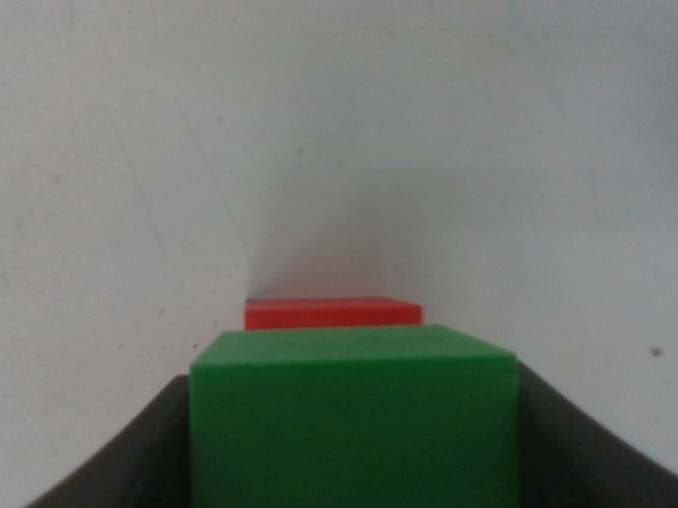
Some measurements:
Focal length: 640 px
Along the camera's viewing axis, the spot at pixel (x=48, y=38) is 21.6 cm out.
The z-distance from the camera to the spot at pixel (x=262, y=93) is 22.7 cm.
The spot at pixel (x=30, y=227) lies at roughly 21.4 cm from the camera.
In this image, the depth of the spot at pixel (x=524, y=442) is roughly 10.1 cm.
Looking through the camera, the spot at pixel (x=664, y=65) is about 25.1 cm away.
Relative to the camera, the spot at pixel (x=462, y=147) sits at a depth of 23.9 cm.
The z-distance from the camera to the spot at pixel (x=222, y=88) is 22.5 cm.
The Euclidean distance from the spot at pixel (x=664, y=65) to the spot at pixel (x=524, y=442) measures 20.6 cm.
